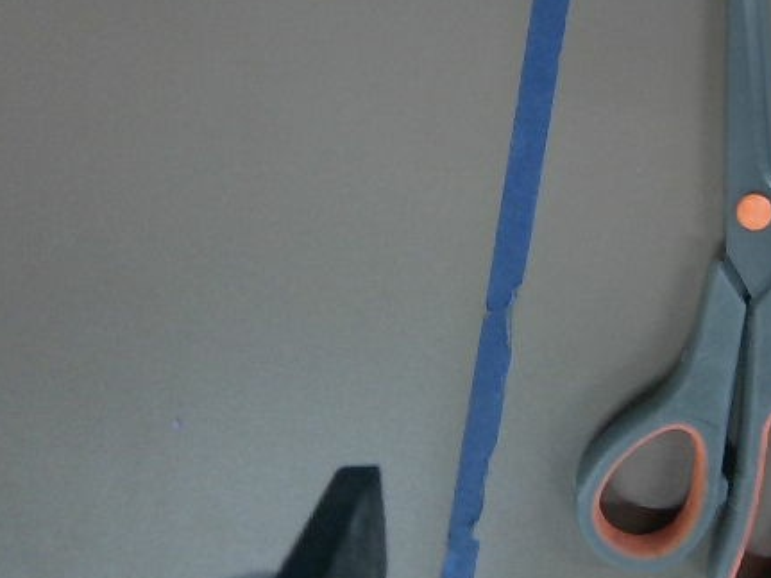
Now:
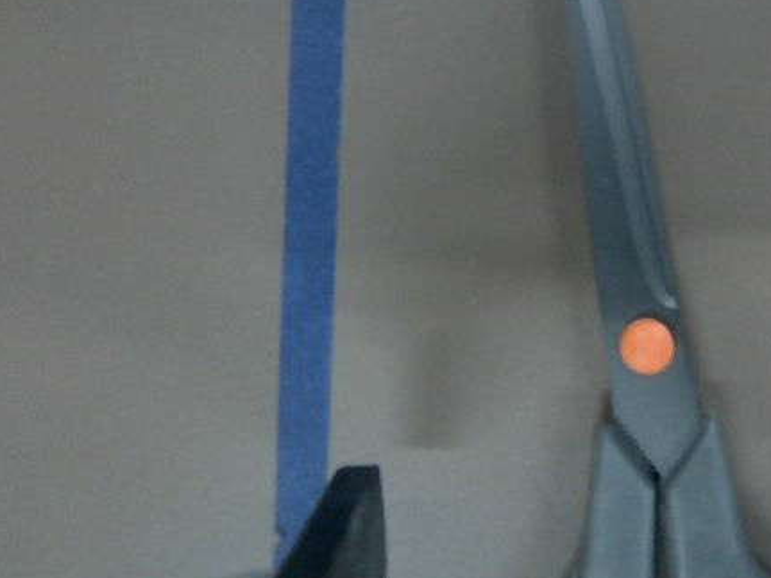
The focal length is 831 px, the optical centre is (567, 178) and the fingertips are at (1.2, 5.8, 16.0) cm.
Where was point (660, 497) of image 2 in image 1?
[749, 311]
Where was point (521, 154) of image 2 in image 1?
[684, 75]
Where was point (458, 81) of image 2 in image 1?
[648, 20]
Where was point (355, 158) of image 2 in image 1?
[570, 64]
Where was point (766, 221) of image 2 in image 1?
out of view
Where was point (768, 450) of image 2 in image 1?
out of view
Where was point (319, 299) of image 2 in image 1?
[533, 157]
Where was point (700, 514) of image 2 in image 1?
out of view
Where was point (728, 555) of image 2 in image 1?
out of view
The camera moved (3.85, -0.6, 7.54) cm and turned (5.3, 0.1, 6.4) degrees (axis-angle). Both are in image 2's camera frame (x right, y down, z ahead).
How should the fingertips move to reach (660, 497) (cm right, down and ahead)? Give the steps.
In image 1: (749, 311)
Lens distortion: small
Corrected for the turn = (749, 311) rotated by (-5.3, -0.1, -6.4) degrees = (769, 369)
Disparity in y = 369 − 497 = -128 px
Pixels from centre = 369 − 178 = 191 px
Depth = (focal length × move down − pixels from centre × move ahead) ÷ disparity = (831 × (-0.6) − 191 × 7.54) ÷ (-128) = (-498.6 − 1440.14) ÷ (-128) = -1938.74 ÷ (-128) = 15.1 cm
Right of the camera = (x − centre x) × depth ÷ focal length = (660 − 567) × 15.1 ÷ 831 = 1.7 cm
Down from the camera = (y − centre y) × depth ÷ focal length = (497 − 178) × 15.1 ÷ 831 = 5.8 cm
From the fingertips = (right, down, depth) − fingertips = (1.7, 5.8, 15.1) − (1.2, 5.8, 16.0) = (0.5, 0.0, -0.9) cm
Between the fingers? yes
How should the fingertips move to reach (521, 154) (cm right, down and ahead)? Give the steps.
In image 1: (684, 75)
Lens distortion: small
Corrected for the turn = (684, 75) rotated by (-5.3, -0.1, -6.4) degrees = (674, 140)
Disparity in x = 674 − 521 = 153 px
Pixels from centre = 674 − 567 = 107 px
Depth = (focal length × move right − pixels from centre × move ahead) ÷ disparity = (831 × 3.85 − 107 × 7.54) ÷ 153 = (3199.35 − 806.78) ÷ 153 = 2392.57 ÷ 153 = 15.6 cm
Right of the camera = (x − centre x) × depth ÷ focal length = (521 − 567) × 15.6 ÷ 831 = -0.9 cm
Down from the camera = (y − centre y) × depth ÷ focal length = (154 − 178) × 15.6 ÷ 831 = -0.5 cm
From the fingertips = (right, down, depth) − fingertips = (-0.9, -0.5, 15.6) − (1.2, 5.8, 16.0) = (-2.1, -6.3, -0.4) cm
Between the fingers? no
